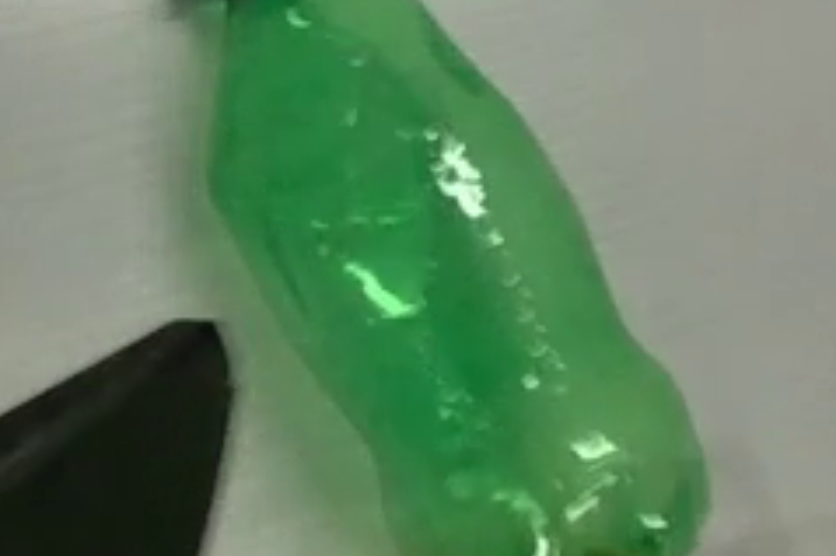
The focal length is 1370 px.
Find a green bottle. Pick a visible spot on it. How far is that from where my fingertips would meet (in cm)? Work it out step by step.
Where the fingertips would meet: pixel (547, 347), depth: about 14.9 cm
Green bottle: pixel (407, 229), depth: about 25.3 cm
Forward = object depth - fingertip depth = 25.3 - 14.9 = 10.4 cm
Right of the fingertips: about -3.0 cm
Down from the fingertips: about -1.1 cm
Straight-line distance = sqrt(forward^2 + right^2 + down^2) = sqrt(10.4^2 + (-3.0)^2 + (-1.1)^2) = 10.9 cm
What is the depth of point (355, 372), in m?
0.256
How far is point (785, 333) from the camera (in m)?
0.339
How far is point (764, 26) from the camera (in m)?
0.345
